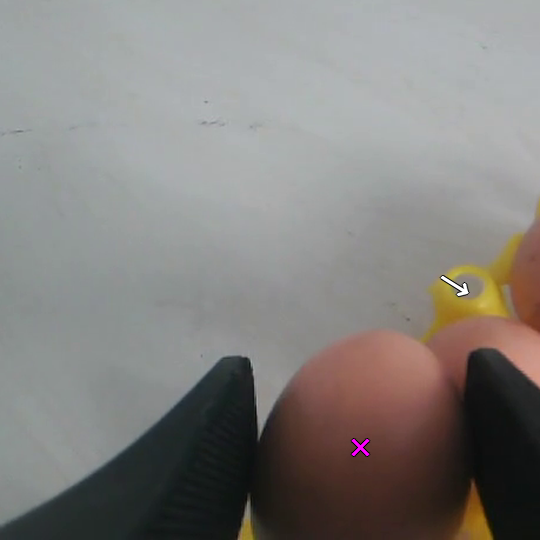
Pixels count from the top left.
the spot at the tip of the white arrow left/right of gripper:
Right
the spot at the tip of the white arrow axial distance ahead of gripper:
2 inches
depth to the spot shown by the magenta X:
4 inches
